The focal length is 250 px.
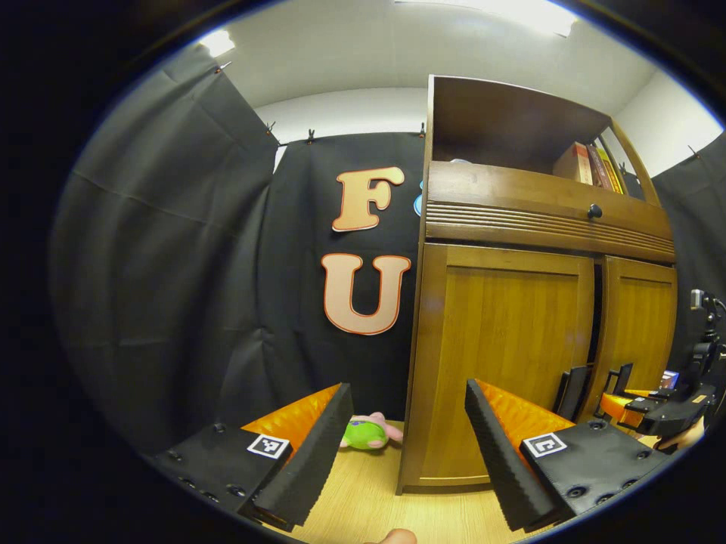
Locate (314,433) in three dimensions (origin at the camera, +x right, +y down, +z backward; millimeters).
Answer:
(-26, 82, -86)

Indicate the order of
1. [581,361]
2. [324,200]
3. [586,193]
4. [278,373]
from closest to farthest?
[581,361] → [586,193] → [278,373] → [324,200]

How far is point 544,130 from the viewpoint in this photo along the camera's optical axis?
51.1cm

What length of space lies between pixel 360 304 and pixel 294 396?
53.2 cm

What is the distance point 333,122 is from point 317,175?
0.509 meters

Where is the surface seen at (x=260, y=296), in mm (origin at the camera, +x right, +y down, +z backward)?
(-397, 103, -868)

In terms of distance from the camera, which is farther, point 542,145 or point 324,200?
point 324,200

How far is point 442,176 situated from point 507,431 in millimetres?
383

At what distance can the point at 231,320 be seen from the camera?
0.756m

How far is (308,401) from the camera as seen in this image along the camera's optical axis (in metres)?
0.119

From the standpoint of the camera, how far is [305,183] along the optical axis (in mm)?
1018

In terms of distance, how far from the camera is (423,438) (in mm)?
288

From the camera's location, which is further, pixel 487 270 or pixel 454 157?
pixel 454 157

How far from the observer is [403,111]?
1059 mm

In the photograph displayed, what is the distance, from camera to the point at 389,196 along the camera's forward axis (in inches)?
35.60

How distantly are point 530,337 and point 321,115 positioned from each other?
161.3cm

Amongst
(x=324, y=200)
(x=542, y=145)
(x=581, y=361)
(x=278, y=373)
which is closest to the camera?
(x=581, y=361)

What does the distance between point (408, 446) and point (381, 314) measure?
1.925 feet

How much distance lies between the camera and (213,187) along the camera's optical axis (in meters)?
0.678

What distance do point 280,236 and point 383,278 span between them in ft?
1.530

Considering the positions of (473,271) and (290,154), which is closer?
(473,271)

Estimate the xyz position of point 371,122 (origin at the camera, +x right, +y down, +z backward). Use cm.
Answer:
(0.4, -93.3, -109.4)

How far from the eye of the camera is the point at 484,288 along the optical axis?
300 millimetres
